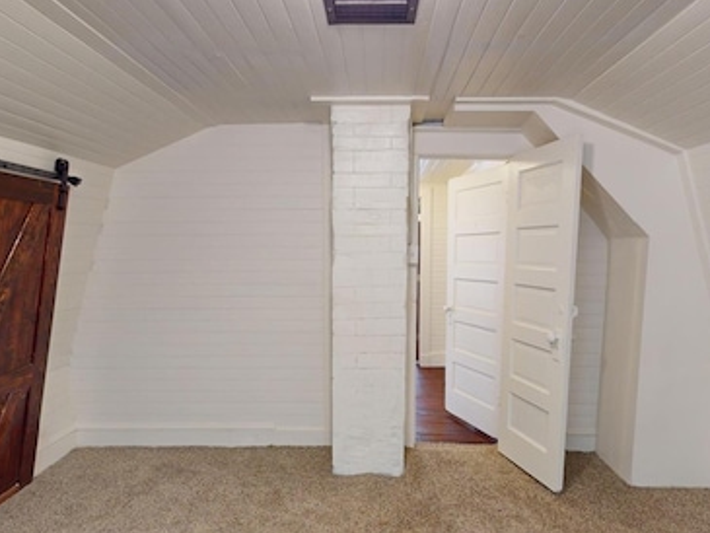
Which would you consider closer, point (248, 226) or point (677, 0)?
point (677, 0)

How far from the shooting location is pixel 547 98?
265cm

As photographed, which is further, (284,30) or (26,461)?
(26,461)

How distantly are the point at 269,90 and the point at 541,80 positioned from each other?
139cm

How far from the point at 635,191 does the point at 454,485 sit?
77.4 inches

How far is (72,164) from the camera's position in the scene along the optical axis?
2850 mm

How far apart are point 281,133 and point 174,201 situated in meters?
0.85

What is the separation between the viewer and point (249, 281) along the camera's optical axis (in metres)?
3.25

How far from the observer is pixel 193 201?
3241mm

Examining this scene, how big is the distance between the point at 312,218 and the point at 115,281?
1.39 m

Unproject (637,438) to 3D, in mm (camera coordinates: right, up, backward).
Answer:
(1644, -1006, -2663)

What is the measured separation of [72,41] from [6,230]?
103 cm

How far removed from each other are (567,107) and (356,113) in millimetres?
1175

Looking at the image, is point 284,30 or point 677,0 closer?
point 677,0

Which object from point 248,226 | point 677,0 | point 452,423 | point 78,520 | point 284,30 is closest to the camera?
point 677,0

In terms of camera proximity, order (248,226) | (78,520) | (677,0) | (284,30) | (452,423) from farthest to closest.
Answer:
(452,423)
(248,226)
(78,520)
(284,30)
(677,0)

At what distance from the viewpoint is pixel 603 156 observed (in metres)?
2.70

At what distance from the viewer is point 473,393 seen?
3752 mm

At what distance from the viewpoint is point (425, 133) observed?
3.19m

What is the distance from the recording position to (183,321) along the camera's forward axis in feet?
10.7

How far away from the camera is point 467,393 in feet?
12.6

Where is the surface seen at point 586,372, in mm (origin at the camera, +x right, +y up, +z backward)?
(1578, -727, -3151)

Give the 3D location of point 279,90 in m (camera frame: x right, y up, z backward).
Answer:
(-0.40, 0.92, -2.58)
